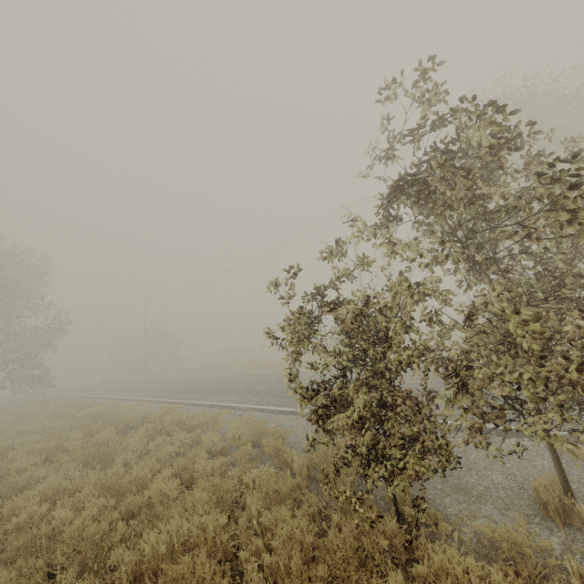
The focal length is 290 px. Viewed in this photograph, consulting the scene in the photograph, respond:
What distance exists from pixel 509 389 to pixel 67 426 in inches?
655

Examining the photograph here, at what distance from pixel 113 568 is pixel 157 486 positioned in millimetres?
1239

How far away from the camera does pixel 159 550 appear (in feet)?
12.9

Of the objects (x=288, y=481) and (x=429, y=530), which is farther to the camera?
(x=288, y=481)

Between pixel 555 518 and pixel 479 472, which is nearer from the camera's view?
pixel 555 518

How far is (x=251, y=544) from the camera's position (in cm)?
429

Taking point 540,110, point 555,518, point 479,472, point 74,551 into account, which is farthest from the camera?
point 540,110

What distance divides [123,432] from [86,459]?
11.5 feet

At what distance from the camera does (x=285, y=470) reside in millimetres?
6258

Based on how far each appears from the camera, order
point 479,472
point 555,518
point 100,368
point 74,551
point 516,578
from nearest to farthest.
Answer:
point 516,578
point 555,518
point 74,551
point 479,472
point 100,368

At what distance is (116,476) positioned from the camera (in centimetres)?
674

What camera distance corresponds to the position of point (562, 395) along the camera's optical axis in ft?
9.20

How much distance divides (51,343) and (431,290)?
30499 millimetres

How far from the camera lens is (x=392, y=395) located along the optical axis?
13.3 feet

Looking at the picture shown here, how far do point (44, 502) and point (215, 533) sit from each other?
14.9 feet

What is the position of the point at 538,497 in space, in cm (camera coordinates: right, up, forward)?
(334, -278, 395)

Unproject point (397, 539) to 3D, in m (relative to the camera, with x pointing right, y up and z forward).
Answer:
(1.27, -2.97, 3.51)

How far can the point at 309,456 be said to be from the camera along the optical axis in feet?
19.2

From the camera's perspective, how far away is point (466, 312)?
4000 millimetres

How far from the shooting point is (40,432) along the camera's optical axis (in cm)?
1340

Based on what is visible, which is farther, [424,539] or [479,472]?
[479,472]

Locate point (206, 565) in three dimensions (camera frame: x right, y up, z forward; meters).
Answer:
(-0.95, -3.03, 3.24)

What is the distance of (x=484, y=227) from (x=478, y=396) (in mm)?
2337
